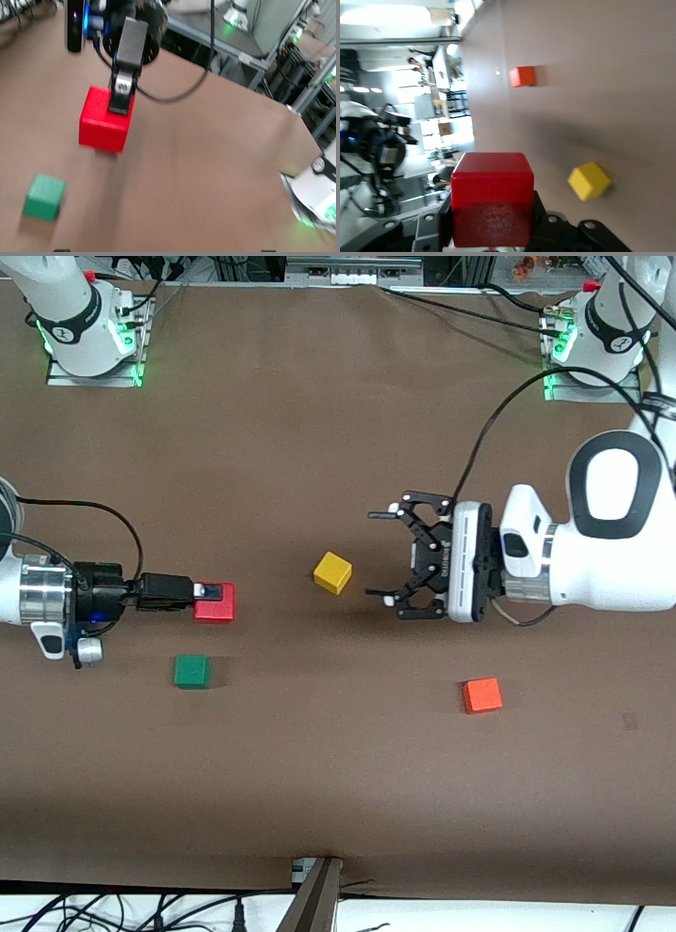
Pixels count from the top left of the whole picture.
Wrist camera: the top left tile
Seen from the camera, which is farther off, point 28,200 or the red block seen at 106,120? point 28,200
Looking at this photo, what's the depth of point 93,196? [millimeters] 614
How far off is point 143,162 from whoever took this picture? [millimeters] 754
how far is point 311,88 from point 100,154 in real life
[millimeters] 1233
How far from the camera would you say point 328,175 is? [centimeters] 84.4
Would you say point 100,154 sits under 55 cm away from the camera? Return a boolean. False
